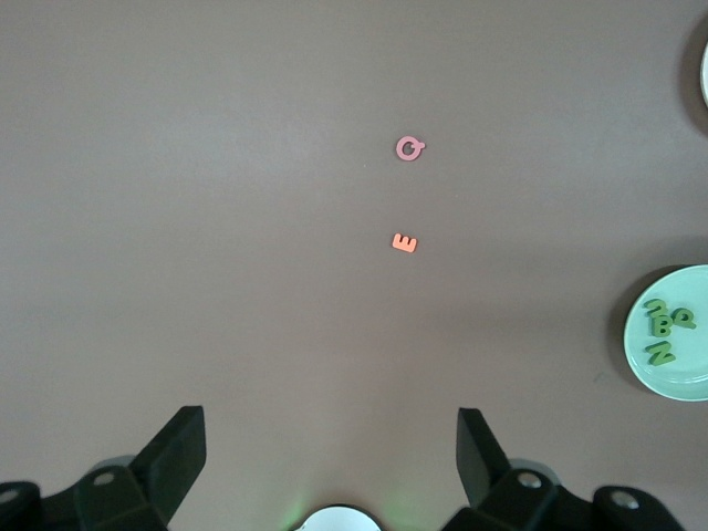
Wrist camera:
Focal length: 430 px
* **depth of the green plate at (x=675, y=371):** 63 cm.
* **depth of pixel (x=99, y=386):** 71 cm.
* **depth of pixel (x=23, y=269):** 68 cm.
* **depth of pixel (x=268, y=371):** 68 cm.
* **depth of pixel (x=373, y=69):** 58 cm.
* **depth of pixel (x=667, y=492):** 67 cm.
